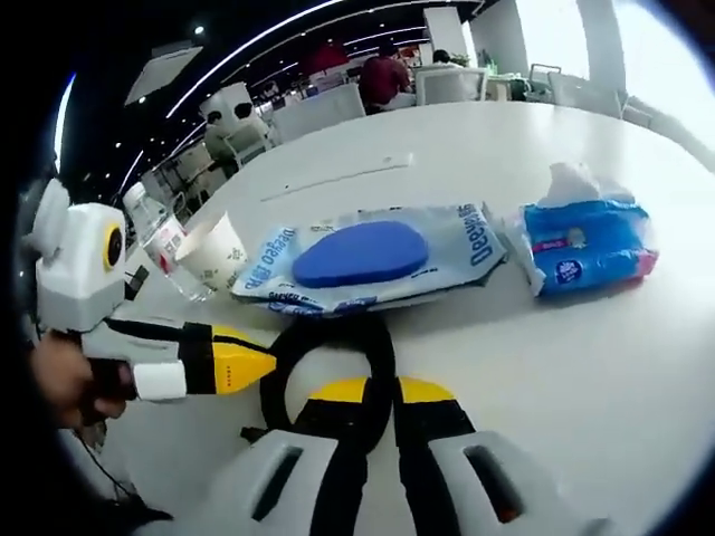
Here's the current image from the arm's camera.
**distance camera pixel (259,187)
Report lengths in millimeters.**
I'd estimate 525 mm.

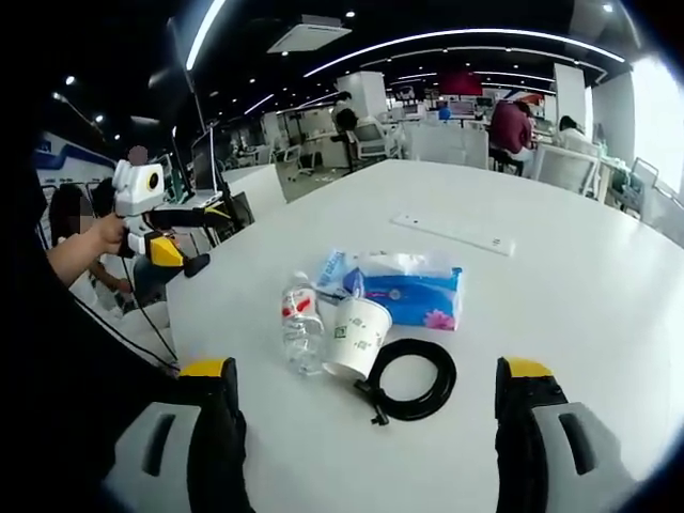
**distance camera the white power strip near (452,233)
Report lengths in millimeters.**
I'd estimate 489 mm.

